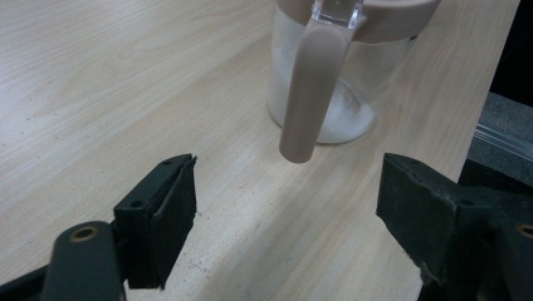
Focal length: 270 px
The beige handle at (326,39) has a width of 0.7 in.
